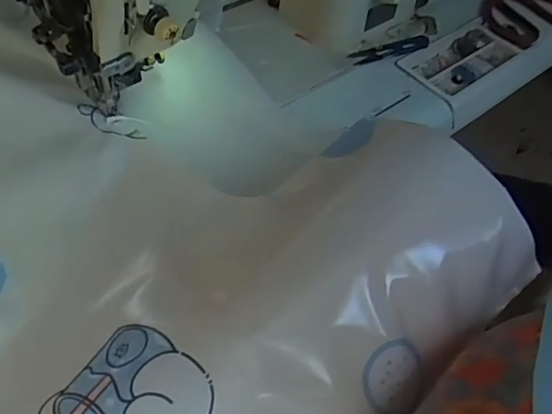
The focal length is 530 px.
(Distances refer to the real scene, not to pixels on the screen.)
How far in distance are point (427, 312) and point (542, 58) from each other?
49.7cm

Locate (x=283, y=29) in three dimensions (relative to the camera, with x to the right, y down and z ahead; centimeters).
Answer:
(1.0, -22.8, 68.5)

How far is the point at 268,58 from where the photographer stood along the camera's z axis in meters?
0.615

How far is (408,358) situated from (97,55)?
13.67 inches

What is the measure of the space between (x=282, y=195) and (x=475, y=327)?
169mm

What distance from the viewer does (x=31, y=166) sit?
478 millimetres

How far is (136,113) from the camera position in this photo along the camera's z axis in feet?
1.744

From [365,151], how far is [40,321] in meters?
0.270

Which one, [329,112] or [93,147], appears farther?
[329,112]

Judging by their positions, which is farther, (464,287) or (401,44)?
(401,44)

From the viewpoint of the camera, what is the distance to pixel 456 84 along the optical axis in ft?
2.096

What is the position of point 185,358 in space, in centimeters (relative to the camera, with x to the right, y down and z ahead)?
(-5.2, 8.8, 31.0)

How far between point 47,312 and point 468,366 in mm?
287

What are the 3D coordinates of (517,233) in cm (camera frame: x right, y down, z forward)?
(17.3, 1.9, 38.1)

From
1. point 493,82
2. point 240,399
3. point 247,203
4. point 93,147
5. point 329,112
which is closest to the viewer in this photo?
point 240,399

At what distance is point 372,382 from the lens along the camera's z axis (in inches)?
12.80

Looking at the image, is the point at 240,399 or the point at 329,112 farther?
the point at 329,112

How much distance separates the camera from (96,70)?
1.545 feet

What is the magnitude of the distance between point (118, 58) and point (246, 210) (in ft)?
0.599

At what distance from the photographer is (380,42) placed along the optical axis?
2.163ft

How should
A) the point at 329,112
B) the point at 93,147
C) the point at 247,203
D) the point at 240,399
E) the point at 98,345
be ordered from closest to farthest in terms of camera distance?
the point at 240,399
the point at 98,345
the point at 247,203
the point at 93,147
the point at 329,112

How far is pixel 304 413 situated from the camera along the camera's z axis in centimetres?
30.7

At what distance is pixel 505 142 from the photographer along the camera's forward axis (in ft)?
5.422
